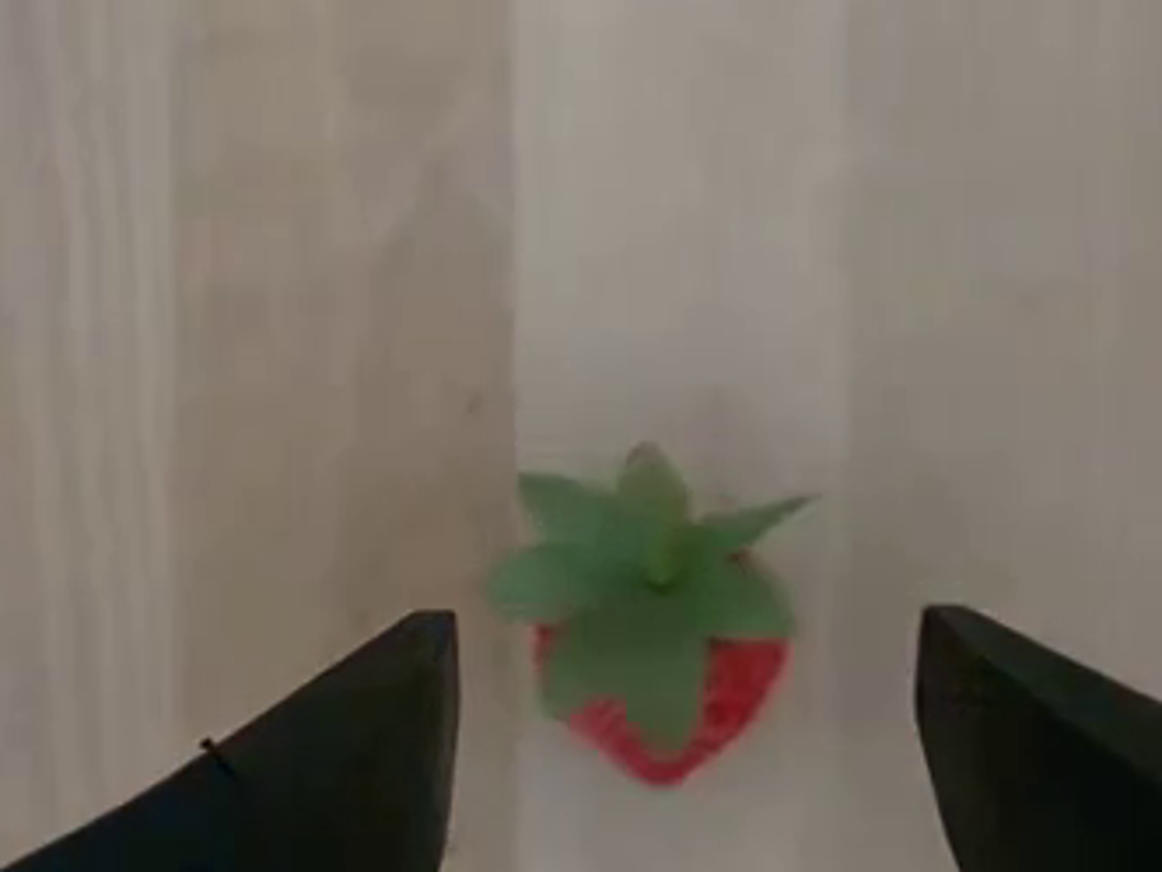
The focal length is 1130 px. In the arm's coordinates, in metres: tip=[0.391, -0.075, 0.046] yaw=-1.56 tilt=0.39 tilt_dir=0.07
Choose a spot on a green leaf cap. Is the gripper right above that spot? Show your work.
Green leaf cap: at (649, 639)
Spot straight below the gripper: (665, 617)
Gap right in the picture ≈ -0.002 m
Gap up in the picture ≈ -0.003 m
Picture right, in the arm's axes = (cos(yaw), sin(yaw)) = (cos(-1.56), sin(-1.56)) = (0.011, -1.000)
Picture up, in the arm's axes = (-sin(yaw), cos(yaw)) = (1.000, 0.011)
Move = gap right × picture right + gap up × picture up = -0.002 × (0.011, -1.000) + (-0.003) × (1.000, 0.011) = (-0.003, 0.002) m
Target = tip + move = (0.391, -0.075) + (-0.003, 0.002) = (0.388, -0.073) m
Distance to move = √((-0.003)² + 0.002²) = 0.004 m
Lined up (within 0.02 m)? 0.004 < 0.02, so yes
